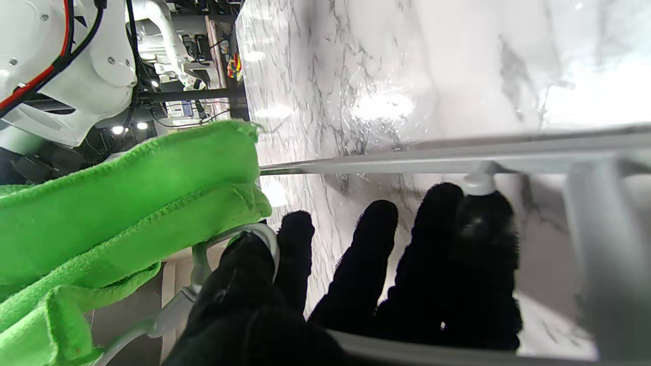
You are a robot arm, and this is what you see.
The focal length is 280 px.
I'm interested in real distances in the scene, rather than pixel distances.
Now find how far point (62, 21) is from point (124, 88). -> About 6.9 centimeters
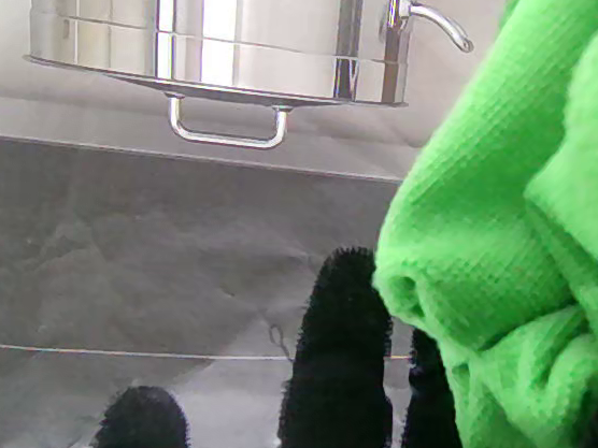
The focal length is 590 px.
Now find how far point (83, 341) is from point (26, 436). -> About 9.9 centimeters
